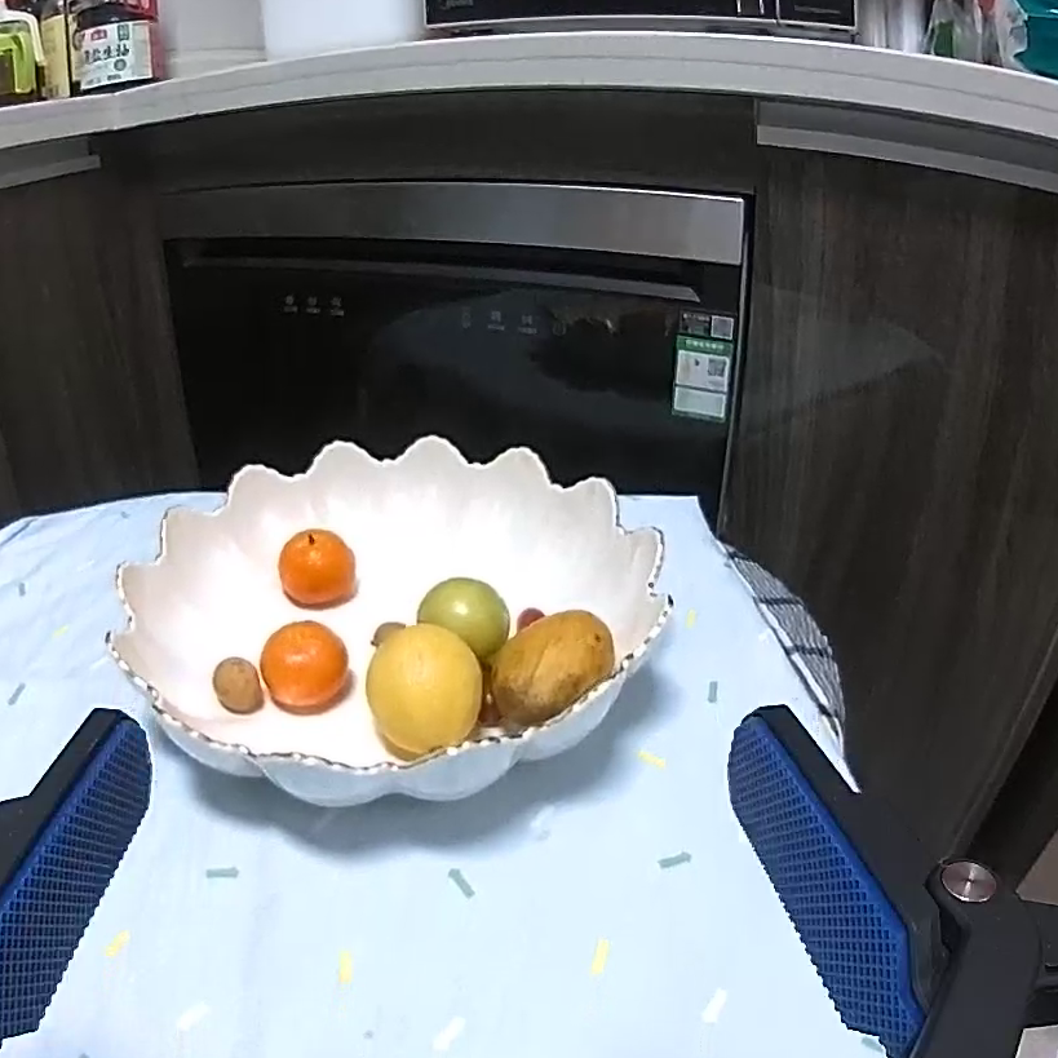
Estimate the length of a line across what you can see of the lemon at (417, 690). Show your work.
Real size ≈ 5.3 cm
Edge pixels: (369, 702), (483, 674)
Size in the image = √((483 - 369)² + (702 - 674)²) = 117 px
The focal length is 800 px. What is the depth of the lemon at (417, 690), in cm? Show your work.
Depth = focal length · real size / size in the image = 800 · 5.3 / 117 = 36.2 cm
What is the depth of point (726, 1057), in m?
0.216
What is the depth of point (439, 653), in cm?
35.4
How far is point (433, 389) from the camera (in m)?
0.714
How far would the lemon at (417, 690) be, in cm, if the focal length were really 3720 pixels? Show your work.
Depth = focal length · real size / size in the image = 3720 · 5.3 / 117 = 168.5 cm
